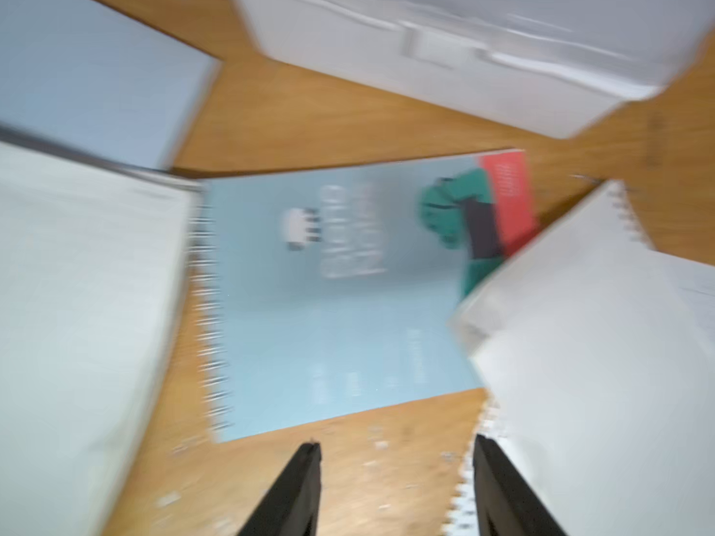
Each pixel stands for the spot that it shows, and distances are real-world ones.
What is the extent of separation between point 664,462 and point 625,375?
64mm

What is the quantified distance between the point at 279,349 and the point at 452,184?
16.0cm

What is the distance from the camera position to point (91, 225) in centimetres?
21.9

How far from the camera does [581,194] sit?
0.240 m

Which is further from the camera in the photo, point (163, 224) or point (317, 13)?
point (163, 224)

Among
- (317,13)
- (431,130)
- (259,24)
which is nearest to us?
(317,13)

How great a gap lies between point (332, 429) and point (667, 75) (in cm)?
27.7

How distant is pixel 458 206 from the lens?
23.2 centimetres

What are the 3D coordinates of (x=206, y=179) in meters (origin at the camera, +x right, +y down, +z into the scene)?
(-0.098, -0.054, 0.225)

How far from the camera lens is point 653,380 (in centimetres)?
22.2

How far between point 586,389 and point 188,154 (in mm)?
315

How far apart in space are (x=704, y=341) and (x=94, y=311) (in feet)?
1.413

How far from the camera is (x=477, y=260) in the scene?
0.747 ft

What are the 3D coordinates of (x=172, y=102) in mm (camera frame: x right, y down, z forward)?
(-122, -103, 233)

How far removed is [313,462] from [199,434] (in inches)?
6.13

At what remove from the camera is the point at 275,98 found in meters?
0.237

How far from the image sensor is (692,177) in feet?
0.814

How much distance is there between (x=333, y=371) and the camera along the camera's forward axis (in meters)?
0.215

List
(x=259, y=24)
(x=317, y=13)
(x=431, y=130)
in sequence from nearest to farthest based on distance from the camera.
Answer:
(x=317, y=13) → (x=259, y=24) → (x=431, y=130)

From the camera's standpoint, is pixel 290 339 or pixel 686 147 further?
pixel 686 147

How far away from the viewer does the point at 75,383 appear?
0.208m

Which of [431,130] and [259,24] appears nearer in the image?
[259,24]

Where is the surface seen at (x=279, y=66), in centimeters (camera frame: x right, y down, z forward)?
(-5.4, -13.3, 24.0)
